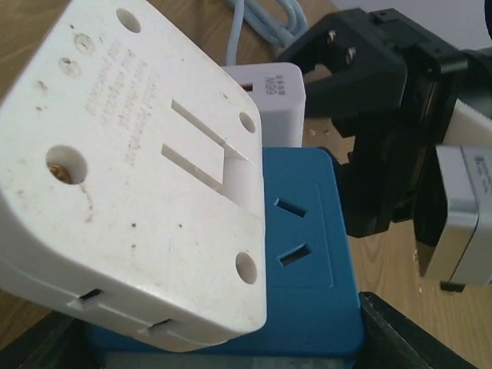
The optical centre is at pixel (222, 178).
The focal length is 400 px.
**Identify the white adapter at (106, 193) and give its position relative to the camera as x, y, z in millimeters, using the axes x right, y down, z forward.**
[-16, 2, 56]

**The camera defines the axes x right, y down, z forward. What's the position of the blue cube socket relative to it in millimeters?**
[13, 38, 78]

